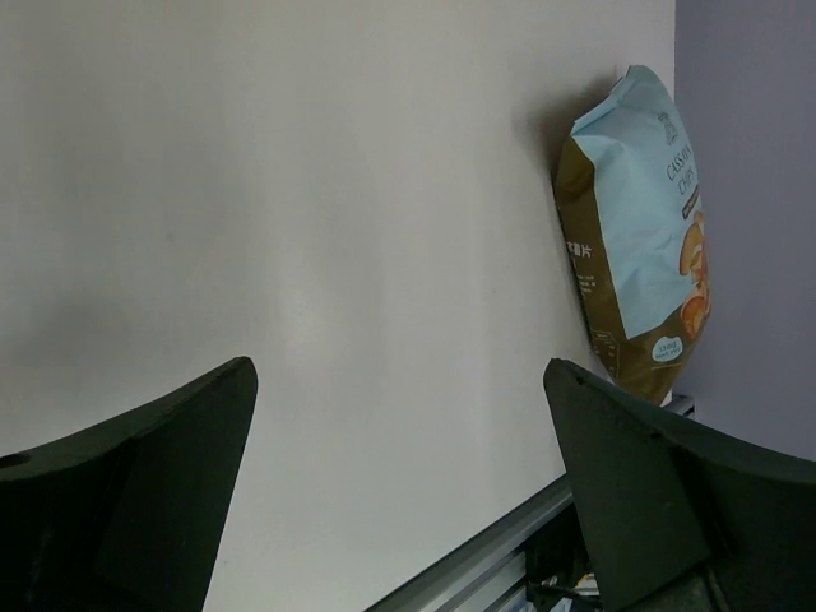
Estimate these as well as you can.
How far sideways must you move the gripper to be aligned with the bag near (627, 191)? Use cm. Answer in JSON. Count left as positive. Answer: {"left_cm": -15.5}
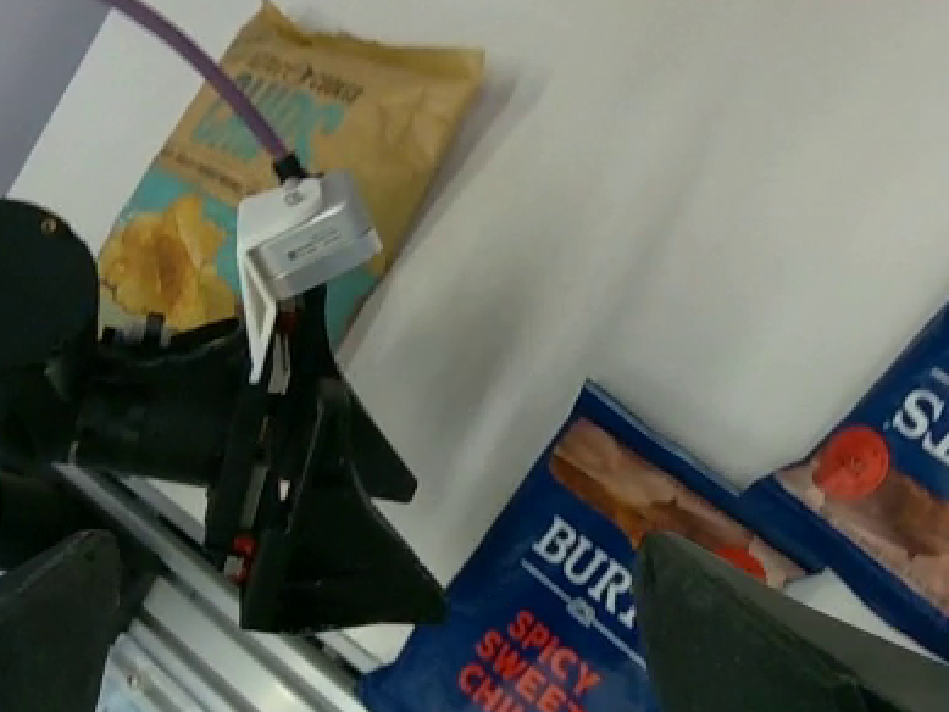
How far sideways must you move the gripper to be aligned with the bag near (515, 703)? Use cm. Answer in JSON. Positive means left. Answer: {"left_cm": -6.0}
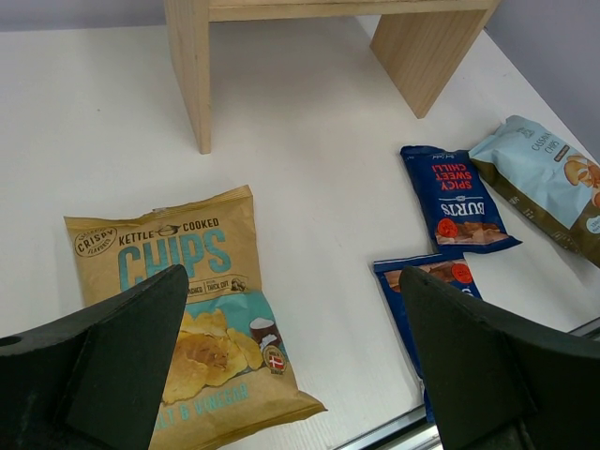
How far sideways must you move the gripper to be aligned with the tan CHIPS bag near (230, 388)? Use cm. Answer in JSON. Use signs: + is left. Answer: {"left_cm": 6.2}
